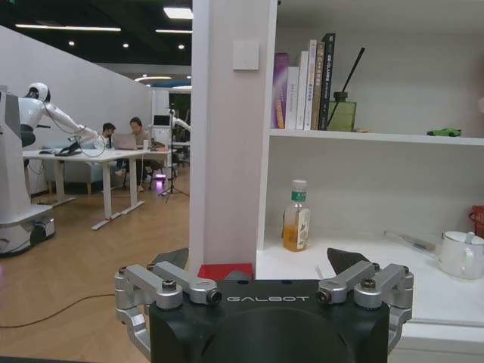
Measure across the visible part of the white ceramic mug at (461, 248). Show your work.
True span ≈ 11.3 cm
Opposite edges: (461, 232), (461, 277)
Span in pixels = 277 - 232 = 45 px
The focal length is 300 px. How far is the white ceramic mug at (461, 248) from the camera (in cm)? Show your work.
Depth = focal length · true span / span in pixels = 300 · 11.3 / 45 = 75.3 cm
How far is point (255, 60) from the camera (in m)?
0.986
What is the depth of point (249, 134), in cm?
104.2
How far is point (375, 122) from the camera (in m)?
1.005
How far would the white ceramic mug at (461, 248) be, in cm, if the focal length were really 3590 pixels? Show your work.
Depth = focal length · true span / span in pixels = 3590 · 11.3 / 45 = 901.5 cm
